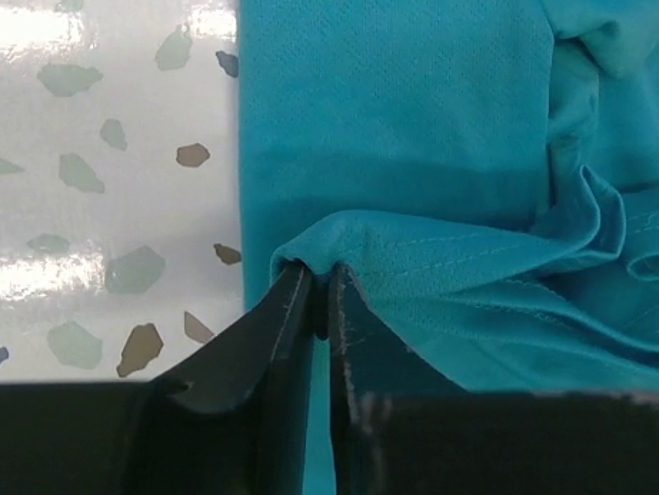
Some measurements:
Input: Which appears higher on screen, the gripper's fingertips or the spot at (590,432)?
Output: the gripper's fingertips
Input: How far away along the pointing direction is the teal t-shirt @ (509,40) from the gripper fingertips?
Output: 0.073 m
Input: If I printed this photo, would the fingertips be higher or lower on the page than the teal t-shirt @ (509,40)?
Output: lower
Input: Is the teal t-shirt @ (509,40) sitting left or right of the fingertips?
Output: right
